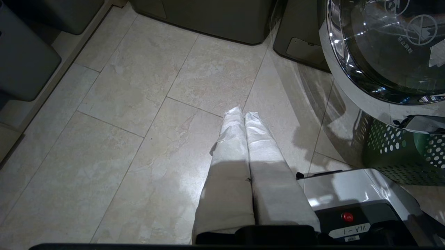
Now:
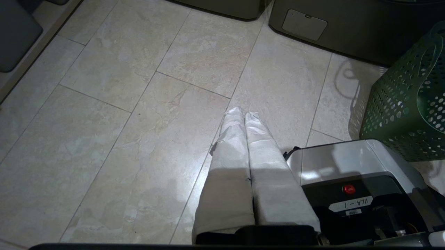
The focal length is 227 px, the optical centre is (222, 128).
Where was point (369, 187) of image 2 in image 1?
[367, 214]
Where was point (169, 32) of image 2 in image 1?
[178, 58]
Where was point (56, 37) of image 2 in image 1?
[73, 65]
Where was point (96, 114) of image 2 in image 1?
[111, 139]
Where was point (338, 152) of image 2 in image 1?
[337, 181]
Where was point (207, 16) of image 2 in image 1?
[213, 41]
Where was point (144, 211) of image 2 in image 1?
[158, 232]
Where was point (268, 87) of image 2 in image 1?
[273, 111]
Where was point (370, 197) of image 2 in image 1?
[368, 224]
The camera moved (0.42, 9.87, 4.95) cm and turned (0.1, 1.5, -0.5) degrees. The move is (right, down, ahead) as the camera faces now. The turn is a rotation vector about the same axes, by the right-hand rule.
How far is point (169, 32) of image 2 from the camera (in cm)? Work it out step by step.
Same point in image 1: (178, 58)
Lens distortion: small
Without the rotation = (178, 58) rotated by (-0.1, -1.5, 0.5) degrees = (172, 58)
Disparity in y = 58 - 32 = 26 px
Pixels from centre = 58 - 128 = -70 px
Depth = (focal length * move down - pixels from centre * move ahead) / disparity = (227 * 9.87 - (-70) * 4.95) / 26 = (2240.49 - (-346.5)) / 26 = 2586.99 / 26 = 99.5 cm
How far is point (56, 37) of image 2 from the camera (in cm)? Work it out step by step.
Same point in image 1: (73, 65)
Lens distortion: small
Without the rotation = (73, 65) rotated by (-0.1, -1.5, 0.5) degrees = (65, 63)
Disparity in y = 63 - 37 = 26 px
Pixels from centre = 63 - 128 = -65 px
Depth = (focal length * move down - pixels from centre * move ahead) / disparity = (227 * 9.87 - (-65) * 4.95) / 26 = (2240.49 - (-321.75)) / 26 = 2562.24 / 26 = 98.5 cm
